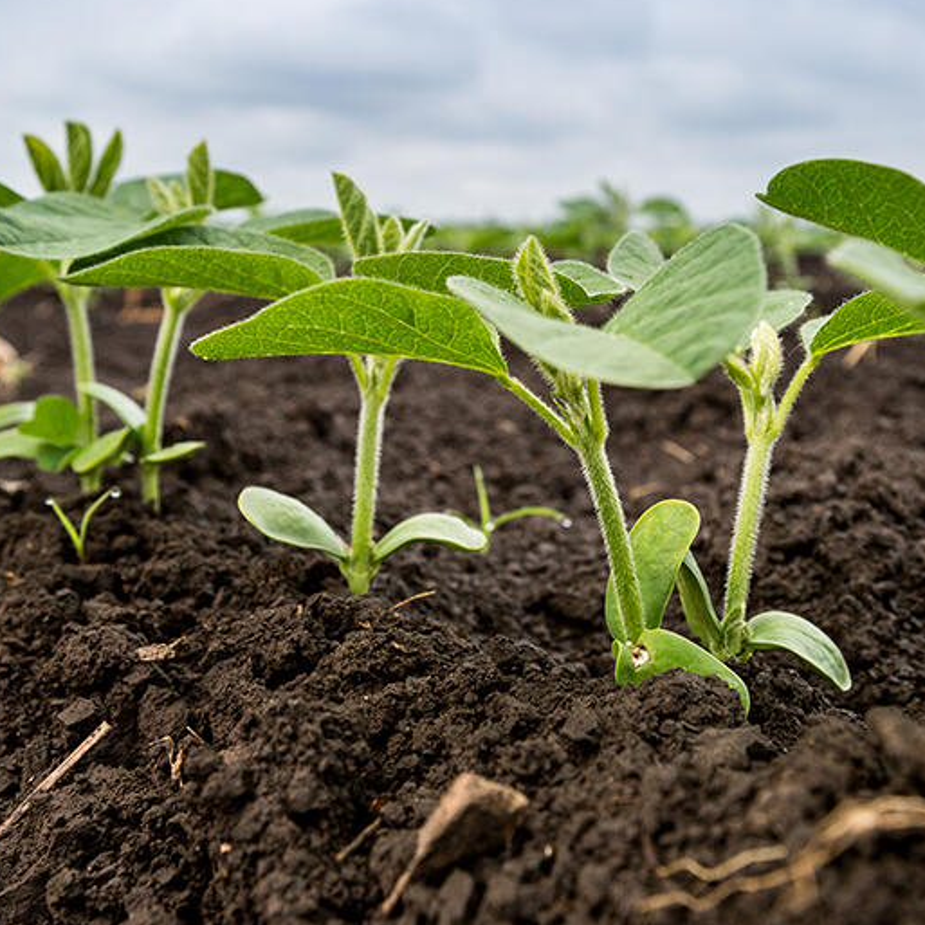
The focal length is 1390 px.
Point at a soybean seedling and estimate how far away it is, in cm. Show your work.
Location: (368, 383)
Edges: (341, 175), (359, 592)
Size in pixels = sqrt((359 - 341)^2 + (592 - 175)^2) = 417 px
Real size ≈ 6.1 cm
Depth = focal length * real size / size in pixels = 1390 * 6.1 / 417 = 20.3 cm
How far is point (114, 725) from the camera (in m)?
0.197
